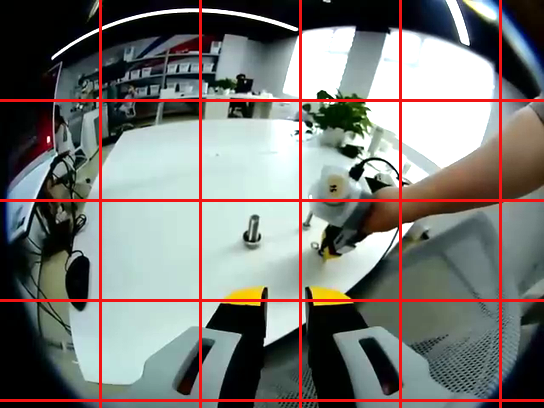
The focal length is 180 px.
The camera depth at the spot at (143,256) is 0.25 metres.
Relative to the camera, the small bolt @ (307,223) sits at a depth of 0.41 metres.
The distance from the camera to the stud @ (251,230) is 0.31 metres.
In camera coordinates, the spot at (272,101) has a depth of 2.98 metres.
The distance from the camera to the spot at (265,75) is 3.89 metres.
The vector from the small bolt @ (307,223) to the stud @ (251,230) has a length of 0.14 metres.
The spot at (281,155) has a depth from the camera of 0.72 metres.
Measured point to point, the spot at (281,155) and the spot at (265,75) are 4.62 metres apart.
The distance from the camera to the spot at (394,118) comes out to 2.08 metres.
